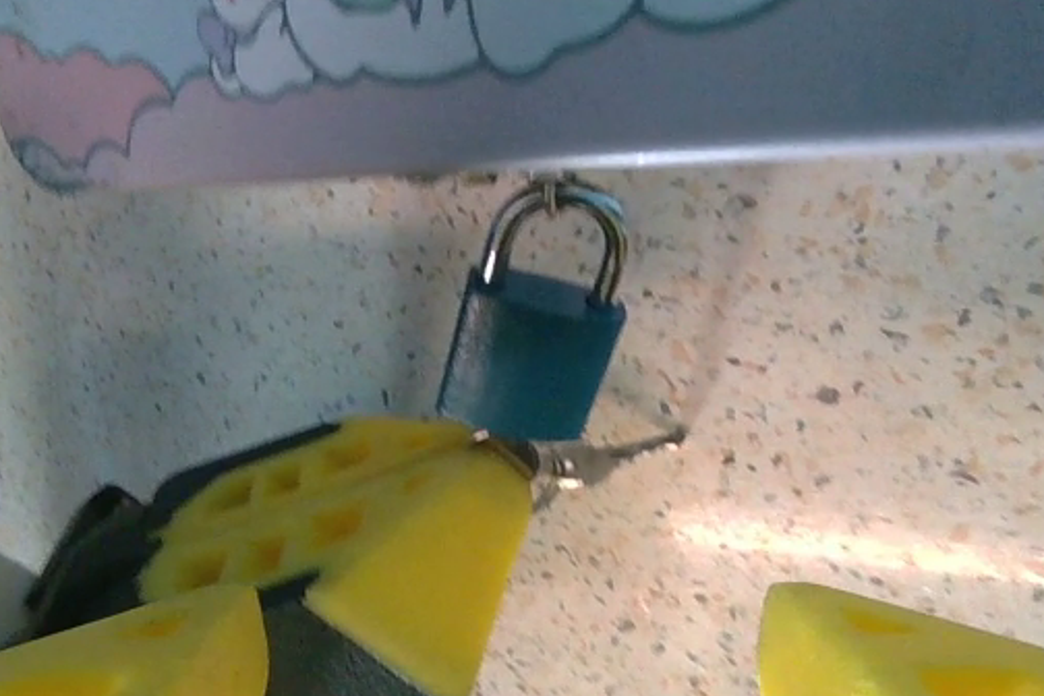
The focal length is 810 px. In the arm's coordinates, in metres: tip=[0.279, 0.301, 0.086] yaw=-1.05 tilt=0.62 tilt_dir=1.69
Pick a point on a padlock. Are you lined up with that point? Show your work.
Padlock: at (531, 355)
Going straight down, the gripper lands at: (726, 430)
Gap right in the picture: about -0.017 m
Gap up in the picture: about 0.022 m
Picture right, in the arm's axes = (cos(yaw), sin(yaw)) = (cos(-1.05), sin(-1.05)) = (0.498, -0.867)
Picture up, in the arm's axes = (-sin(yaw), cos(yaw)) = (0.867, 0.498)
Move = gap right * picture right + gap up * picture up = -0.017 * (0.498, -0.867) + 0.022 * (0.867, 0.498) = (0.011, 0.026) m
New position = tip + move = (0.279, 0.301) + (0.011, 0.026) = (0.290, 0.327) m
Length of the move = sqrt(0.011^2 + 0.026^2) = 0.028 m
Lined up (within 0.02 m)? 0.028 >= 0.02, so no
